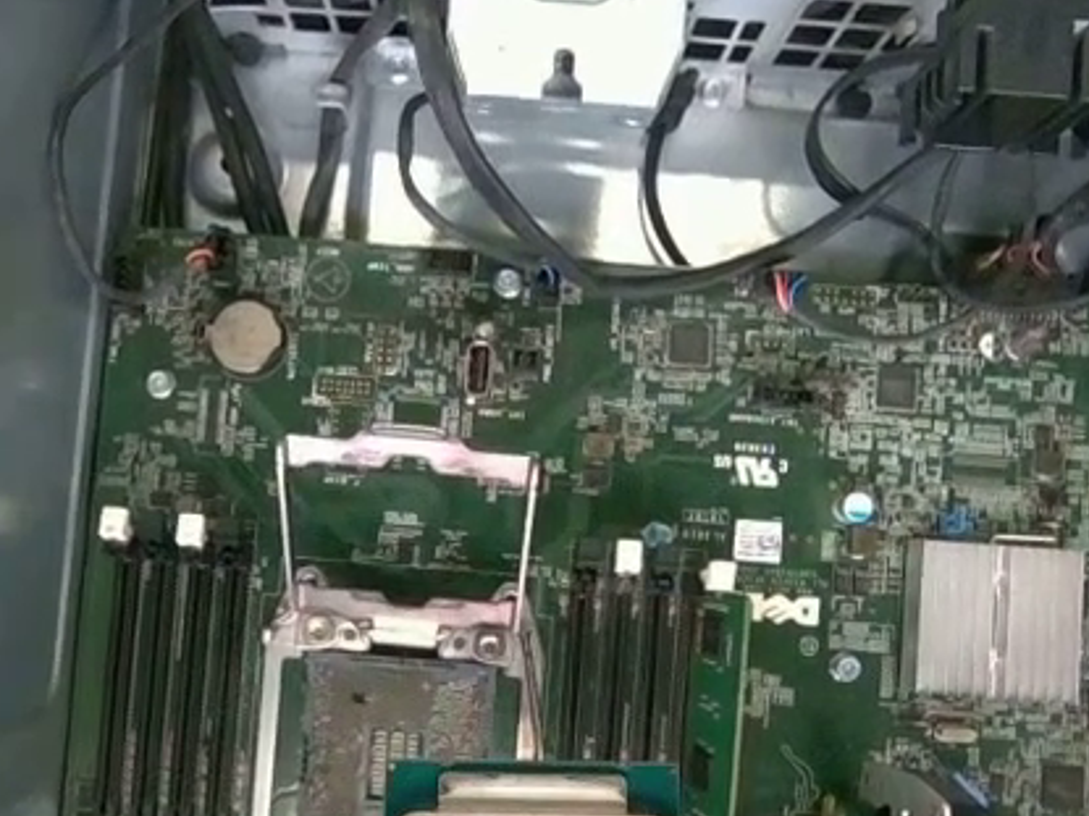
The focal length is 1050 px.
Input: For a grab at the centre of this view, which way would the grab be too far relative to the ribbed silver heatsink, right or left?
Output: Left.
Input: Suppose the picture is rotated 270 degrees counterclockwise. Is the ribbed silver heatsink then in the bottom or top half?
Output: Bottom.
